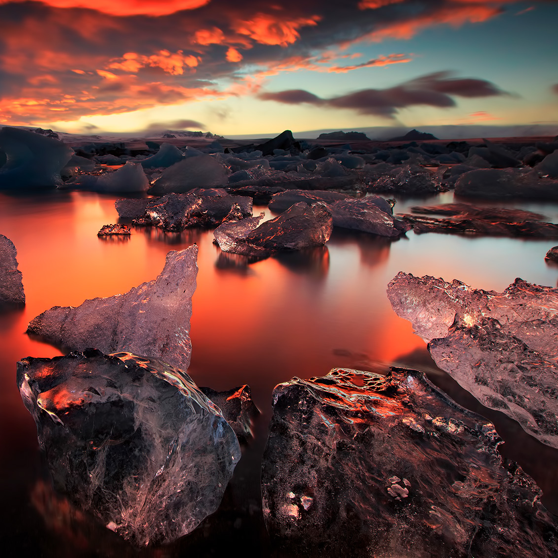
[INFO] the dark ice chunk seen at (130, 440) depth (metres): 1.22
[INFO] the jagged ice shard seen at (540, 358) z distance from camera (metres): 1.50
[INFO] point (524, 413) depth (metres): 1.46
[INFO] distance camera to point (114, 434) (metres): 1.23
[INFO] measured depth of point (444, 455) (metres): 1.23
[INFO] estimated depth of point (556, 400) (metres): 1.42
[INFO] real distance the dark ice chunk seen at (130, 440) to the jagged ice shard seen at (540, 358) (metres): 1.17
